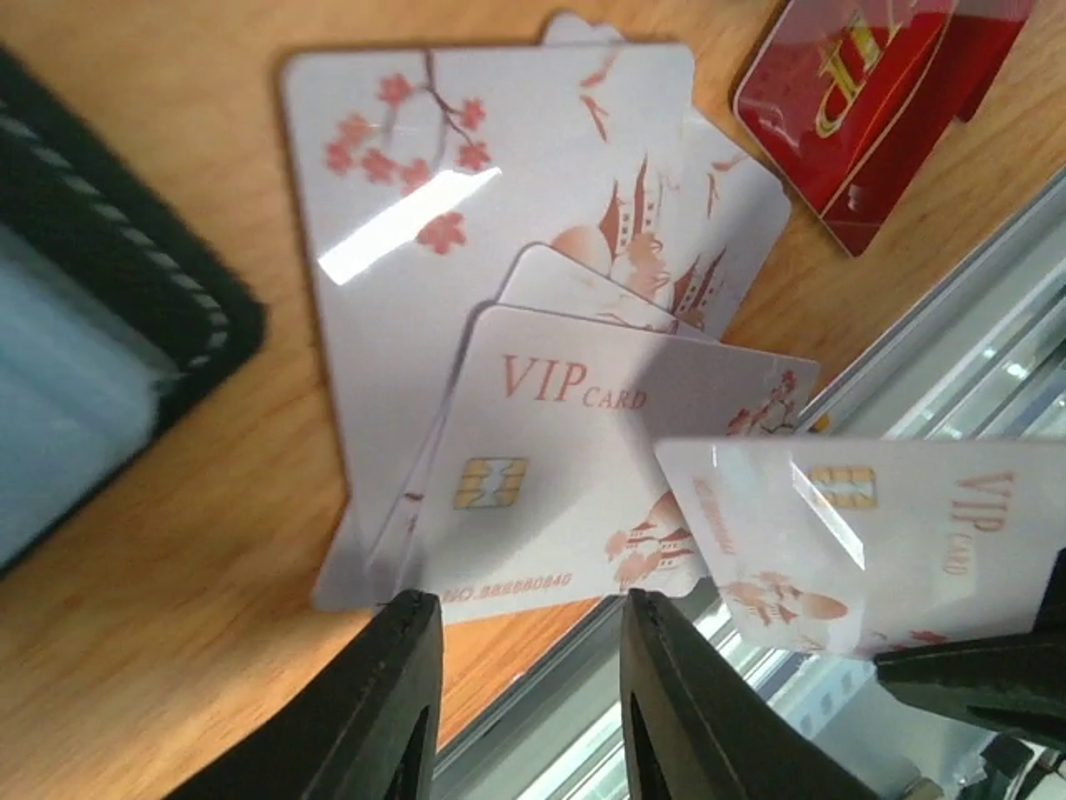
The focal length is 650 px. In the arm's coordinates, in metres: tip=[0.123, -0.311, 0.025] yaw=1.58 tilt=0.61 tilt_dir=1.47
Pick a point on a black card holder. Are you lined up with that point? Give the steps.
Black card holder: at (100, 317)
Going straight down, the gripper lands at: (483, 568)
Error right in the picture ≈ -0.040 m
Error up in the picture ≈ 0.054 m
Picture right, in the arm's axes = (cos(yaw), sin(yaw)) = (cos(1.58), sin(1.58)) = (-0.009, 1.000)
Picture up, in the arm's axes = (-sin(yaw), cos(yaw)) = (-1.000, -0.009)
Move = error right · picture right + error up · picture up = -0.040 · (-0.009, 1.000) + 0.054 · (-1.000, -0.009) = (-0.054, -0.040) m
Goal = tip + move = (0.123, -0.311) + (-0.054, -0.040) = (0.069, -0.351) m
Distance to move = √((-0.054)² + (-0.040)²) = 0.067 m
Lined up (within 0.02 m)? 0.067 ≥ 0.02, so no
